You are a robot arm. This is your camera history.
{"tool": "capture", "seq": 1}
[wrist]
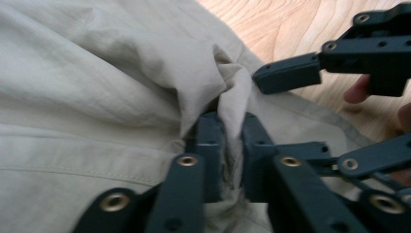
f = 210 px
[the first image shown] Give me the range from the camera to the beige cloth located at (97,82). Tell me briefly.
Estimated at 12.1 centimetres.
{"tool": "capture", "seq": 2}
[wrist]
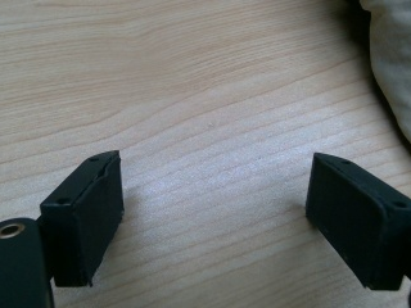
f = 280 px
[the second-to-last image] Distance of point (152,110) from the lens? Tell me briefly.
Somewhere near 12.1 centimetres.
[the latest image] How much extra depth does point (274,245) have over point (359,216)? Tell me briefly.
Just about 2.9 centimetres.
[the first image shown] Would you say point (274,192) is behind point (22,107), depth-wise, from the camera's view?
no
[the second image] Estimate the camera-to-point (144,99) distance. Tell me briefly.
13.0 centimetres from the camera.
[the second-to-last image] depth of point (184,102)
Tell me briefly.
Its depth is about 10.7 centimetres.
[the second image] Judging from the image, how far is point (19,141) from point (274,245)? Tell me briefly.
Estimated: 11.2 centimetres.
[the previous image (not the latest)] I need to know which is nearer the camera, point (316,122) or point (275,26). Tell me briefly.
Point (316,122), by the look of it.
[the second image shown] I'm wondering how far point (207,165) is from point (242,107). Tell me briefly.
About 3.5 centimetres.
